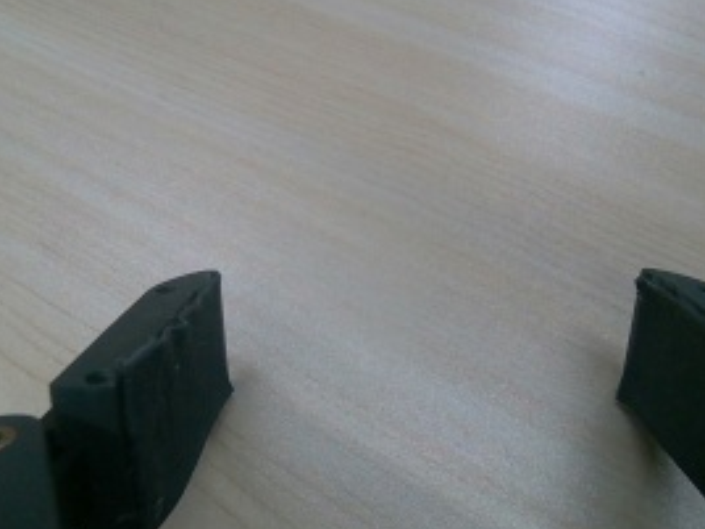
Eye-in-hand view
In camera coordinates, point (182, 182) has a depth of 13.6 centimeters.
In camera coordinates, point (340, 332) has a depth of 11.6 centimeters.
In camera coordinates, point (340, 482) has a depth of 10.2 centimeters.
